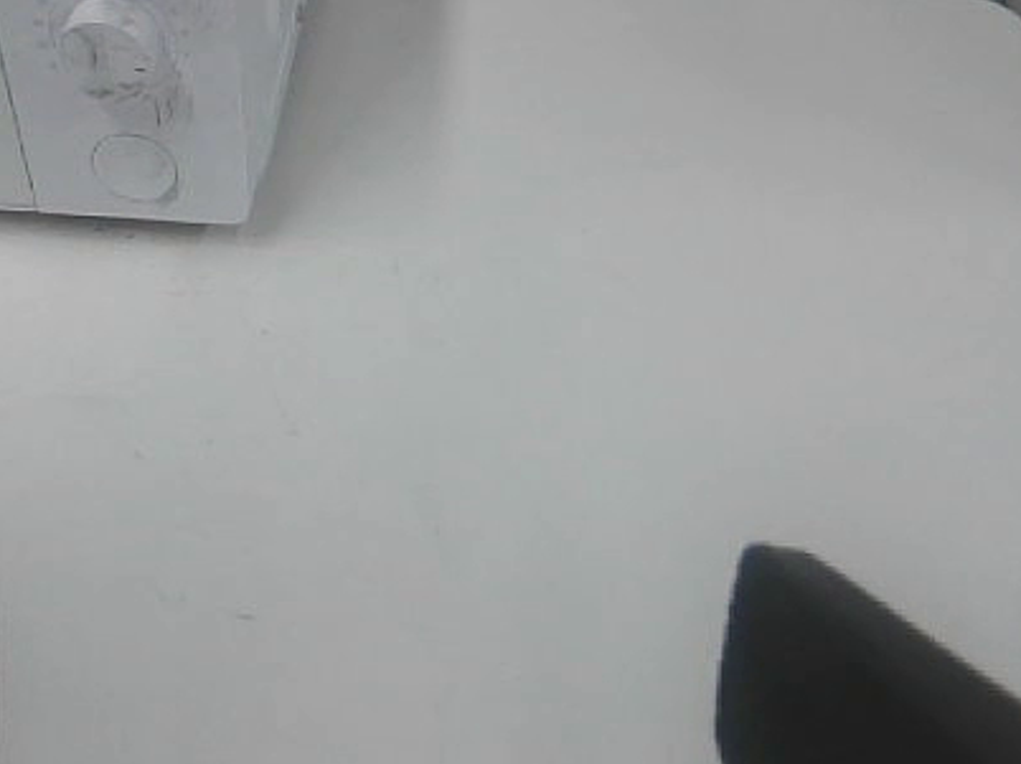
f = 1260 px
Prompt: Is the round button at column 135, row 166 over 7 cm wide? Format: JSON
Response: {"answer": false}

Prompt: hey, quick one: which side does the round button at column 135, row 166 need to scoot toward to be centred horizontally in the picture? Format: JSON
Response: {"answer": "right"}

